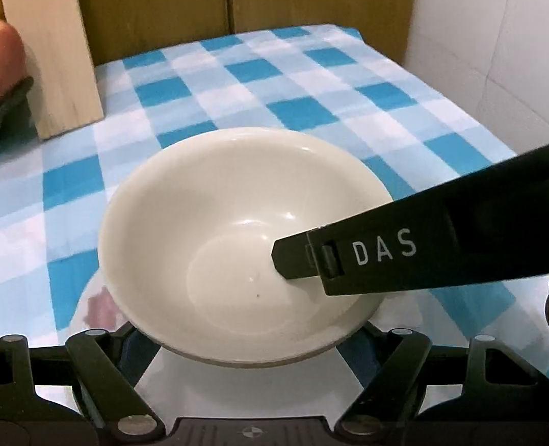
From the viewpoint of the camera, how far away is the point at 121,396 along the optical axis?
0.07 m

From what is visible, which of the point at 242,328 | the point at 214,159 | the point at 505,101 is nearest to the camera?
the point at 242,328

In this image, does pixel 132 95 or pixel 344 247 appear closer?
pixel 344 247

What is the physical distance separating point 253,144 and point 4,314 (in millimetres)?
201

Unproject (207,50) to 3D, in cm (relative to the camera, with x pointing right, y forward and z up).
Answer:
(-8.9, 47.7, 23.5)

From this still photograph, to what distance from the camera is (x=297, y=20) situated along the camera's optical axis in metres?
0.55

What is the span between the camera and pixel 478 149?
34.3cm

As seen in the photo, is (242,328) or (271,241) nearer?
(242,328)

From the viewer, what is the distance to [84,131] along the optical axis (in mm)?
344

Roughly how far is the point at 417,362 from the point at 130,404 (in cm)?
6.6

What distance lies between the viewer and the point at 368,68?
1.485ft

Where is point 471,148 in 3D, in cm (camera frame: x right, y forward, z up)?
(19.8, 34.3, 7.5)

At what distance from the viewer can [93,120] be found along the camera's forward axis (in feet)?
1.15

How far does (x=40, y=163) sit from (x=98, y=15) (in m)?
0.24

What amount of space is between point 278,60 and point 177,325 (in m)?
0.41

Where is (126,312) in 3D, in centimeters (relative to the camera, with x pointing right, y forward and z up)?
(-4.5, 10.9, -2.7)

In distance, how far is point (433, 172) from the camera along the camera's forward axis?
0.31 meters

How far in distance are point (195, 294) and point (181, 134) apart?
0.712 ft

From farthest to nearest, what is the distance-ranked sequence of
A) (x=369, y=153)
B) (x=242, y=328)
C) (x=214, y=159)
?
1. (x=369, y=153)
2. (x=214, y=159)
3. (x=242, y=328)

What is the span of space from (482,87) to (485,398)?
64.9 centimetres

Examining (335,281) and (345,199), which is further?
(345,199)

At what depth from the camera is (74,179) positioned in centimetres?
29.5

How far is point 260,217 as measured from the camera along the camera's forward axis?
182 millimetres
